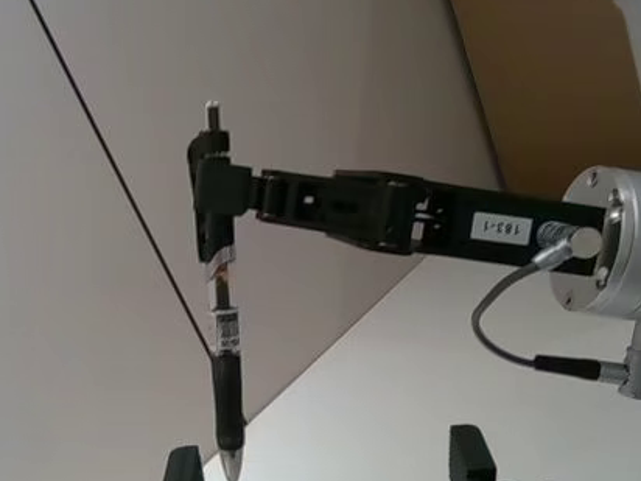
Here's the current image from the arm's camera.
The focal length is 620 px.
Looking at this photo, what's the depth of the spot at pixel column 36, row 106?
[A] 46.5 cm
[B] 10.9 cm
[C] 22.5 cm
A
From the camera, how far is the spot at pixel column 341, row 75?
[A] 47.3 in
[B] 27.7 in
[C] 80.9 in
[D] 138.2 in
B
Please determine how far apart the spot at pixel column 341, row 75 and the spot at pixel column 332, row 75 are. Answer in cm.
1.5 cm
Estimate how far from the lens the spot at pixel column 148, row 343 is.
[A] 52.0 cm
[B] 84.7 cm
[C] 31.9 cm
A
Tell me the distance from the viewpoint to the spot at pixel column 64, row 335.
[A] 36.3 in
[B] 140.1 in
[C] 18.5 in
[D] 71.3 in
C
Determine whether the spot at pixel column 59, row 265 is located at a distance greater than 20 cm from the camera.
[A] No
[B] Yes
B
